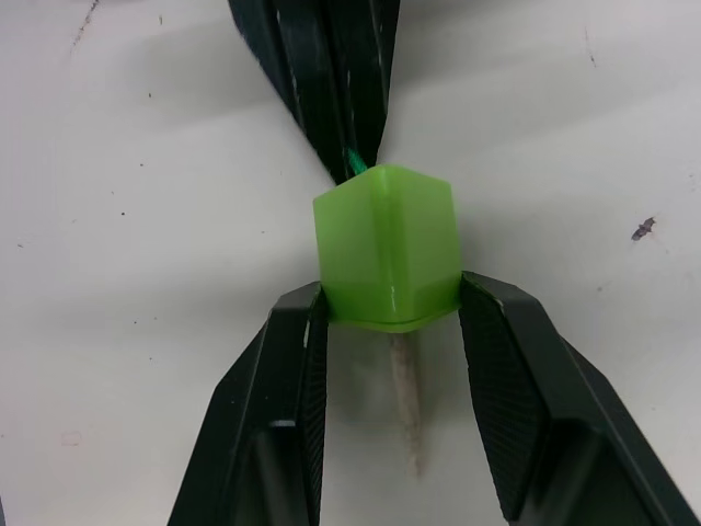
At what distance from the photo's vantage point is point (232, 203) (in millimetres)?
106

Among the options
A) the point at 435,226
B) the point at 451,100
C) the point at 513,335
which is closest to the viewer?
the point at 513,335

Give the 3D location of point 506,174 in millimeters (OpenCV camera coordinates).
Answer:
(38, -21, 105)

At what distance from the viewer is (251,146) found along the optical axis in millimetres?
108

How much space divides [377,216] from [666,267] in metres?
0.076

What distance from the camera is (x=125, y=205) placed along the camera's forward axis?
0.108 metres

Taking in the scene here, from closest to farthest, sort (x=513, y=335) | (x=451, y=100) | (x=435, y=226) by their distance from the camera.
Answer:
(x=513, y=335) < (x=435, y=226) < (x=451, y=100)

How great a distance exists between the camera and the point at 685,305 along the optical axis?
10.1 centimetres

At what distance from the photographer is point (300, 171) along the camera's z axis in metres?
0.107

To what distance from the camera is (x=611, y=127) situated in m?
0.106

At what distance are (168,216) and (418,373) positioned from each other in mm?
72

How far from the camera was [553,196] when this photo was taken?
104 millimetres

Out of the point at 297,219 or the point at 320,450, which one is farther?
the point at 297,219

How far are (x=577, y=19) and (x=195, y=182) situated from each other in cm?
10.7

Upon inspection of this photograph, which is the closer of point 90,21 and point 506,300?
point 506,300

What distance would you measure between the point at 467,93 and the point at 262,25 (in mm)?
53

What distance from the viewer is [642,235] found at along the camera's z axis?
10.3 centimetres

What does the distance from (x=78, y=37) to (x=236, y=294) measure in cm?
8.2

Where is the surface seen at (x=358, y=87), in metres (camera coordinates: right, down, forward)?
(0.002, -0.036, 0.089)

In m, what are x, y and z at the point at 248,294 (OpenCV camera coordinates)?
(-0.025, 0.008, 0.104)

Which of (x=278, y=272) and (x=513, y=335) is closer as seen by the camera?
(x=513, y=335)

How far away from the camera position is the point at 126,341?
0.340 feet

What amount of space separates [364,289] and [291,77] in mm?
46
